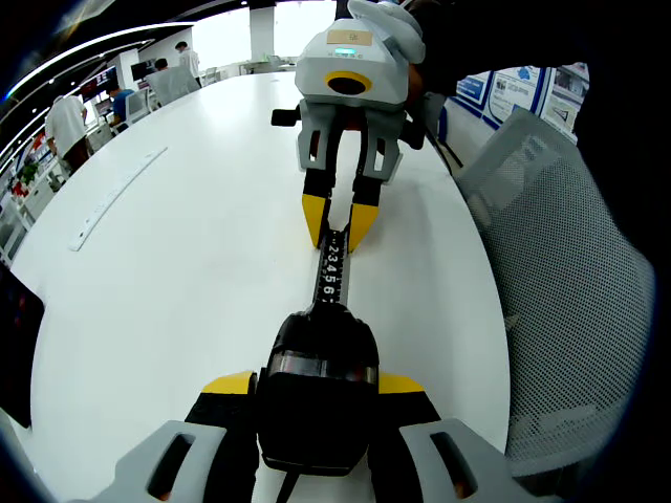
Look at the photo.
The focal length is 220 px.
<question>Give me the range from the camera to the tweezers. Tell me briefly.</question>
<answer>I don't see any tweezers in this image.</answer>
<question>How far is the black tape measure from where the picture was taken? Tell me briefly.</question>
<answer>6.9 centimeters.</answer>
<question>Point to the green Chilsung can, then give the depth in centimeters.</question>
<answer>I don't see the green Chilsung can anywhere in the frame.</answer>
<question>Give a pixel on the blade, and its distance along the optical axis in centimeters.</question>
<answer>x=331, y=270, 18.9 centimeters</answer>
